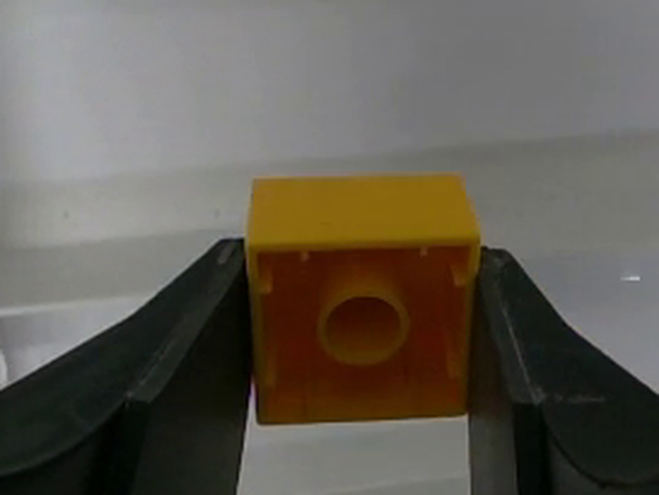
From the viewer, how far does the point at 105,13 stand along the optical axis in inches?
8.23

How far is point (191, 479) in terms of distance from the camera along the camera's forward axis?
0.11m

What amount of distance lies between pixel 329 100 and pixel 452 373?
10.3 centimetres

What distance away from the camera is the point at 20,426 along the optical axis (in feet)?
0.27

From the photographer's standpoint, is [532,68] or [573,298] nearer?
[532,68]

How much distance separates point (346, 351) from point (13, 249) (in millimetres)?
122

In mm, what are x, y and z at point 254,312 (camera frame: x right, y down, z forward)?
(-10, 9, 131)

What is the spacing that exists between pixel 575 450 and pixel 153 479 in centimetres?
3.9

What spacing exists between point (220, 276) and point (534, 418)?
0.06 m

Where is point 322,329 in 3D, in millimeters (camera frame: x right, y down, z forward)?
(-1, 11, 130)

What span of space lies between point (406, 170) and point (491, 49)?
3.6 centimetres

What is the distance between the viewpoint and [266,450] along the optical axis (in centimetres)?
25.8

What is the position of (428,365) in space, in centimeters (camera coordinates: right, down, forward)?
(1.4, 1.6, 13.5)

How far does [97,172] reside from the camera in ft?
0.73

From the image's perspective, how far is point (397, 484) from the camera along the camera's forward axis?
0.27 metres

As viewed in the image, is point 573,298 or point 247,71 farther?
point 573,298

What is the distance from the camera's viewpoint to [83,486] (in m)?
0.07

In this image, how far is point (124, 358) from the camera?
10.0 centimetres

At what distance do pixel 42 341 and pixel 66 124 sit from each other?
0.06m

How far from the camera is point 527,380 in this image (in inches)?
3.59
